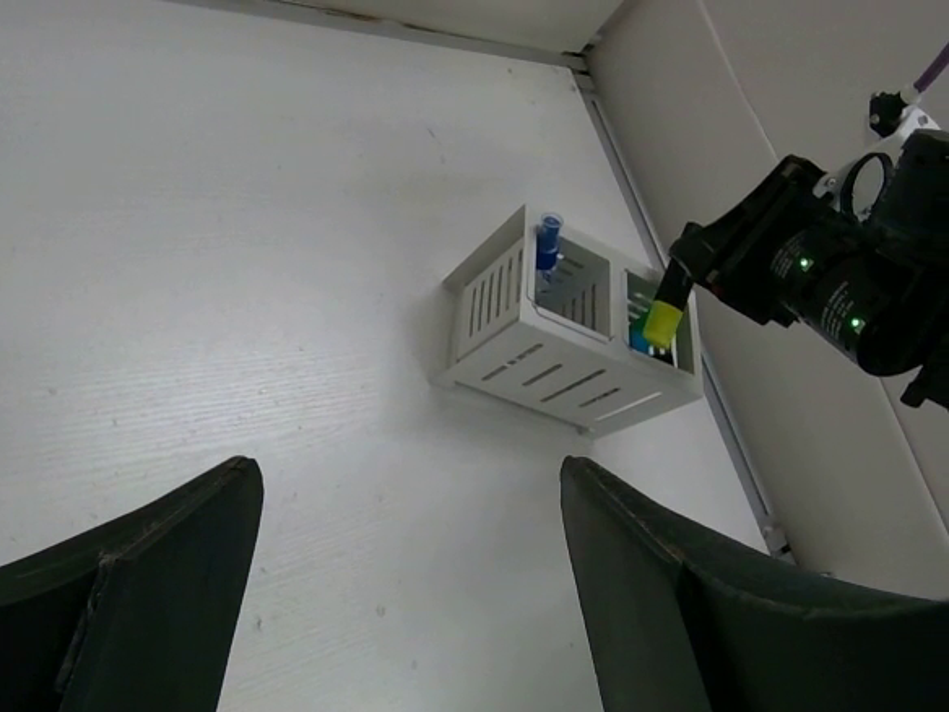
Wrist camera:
Prompt: Is the yellow cap left or right of the gripper, and by how much?
[A] 0.183 meters left
[B] 0.183 meters right
Response: B

